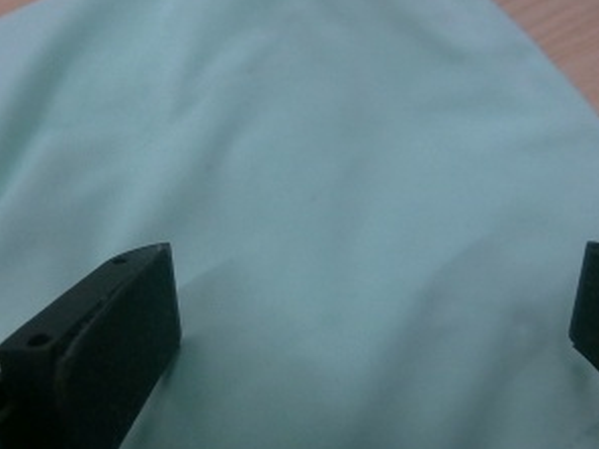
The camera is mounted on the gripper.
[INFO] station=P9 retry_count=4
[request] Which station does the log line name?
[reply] P9
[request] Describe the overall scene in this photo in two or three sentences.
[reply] A pale blue-green piece of fabric with soft wrinkles fills most of the view. It lies on a surface that looks like light brown wood, visible at the upper corners. Two dark gripper fingers reach in from the lower left and the right edge.
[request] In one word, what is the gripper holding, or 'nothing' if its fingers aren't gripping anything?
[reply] Nothing
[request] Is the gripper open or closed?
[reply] Open
[request] Work out how far the cloth at 326,193 is from the camera's viewpoint. Roughly is fine.
[reply] That's 13 cm.
